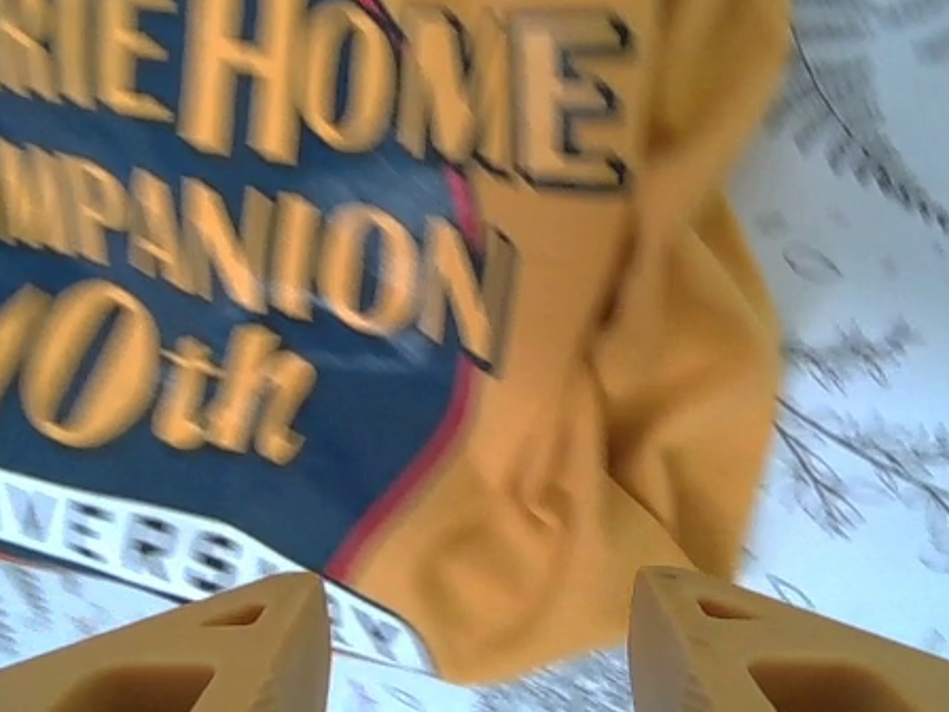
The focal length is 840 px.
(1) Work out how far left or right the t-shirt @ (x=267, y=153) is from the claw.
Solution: 3.8 centimetres left
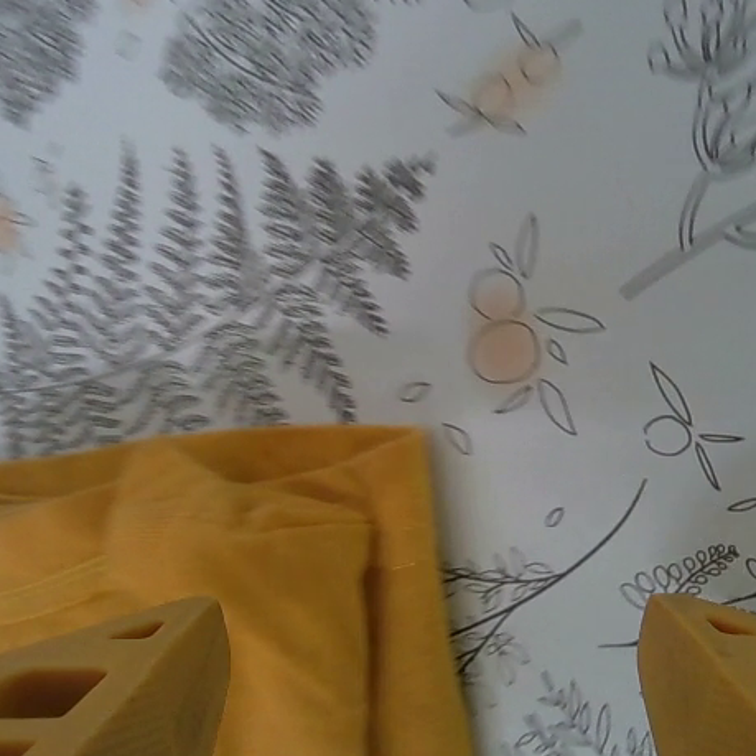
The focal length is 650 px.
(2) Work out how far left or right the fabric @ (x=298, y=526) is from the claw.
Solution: 2.4 centimetres left
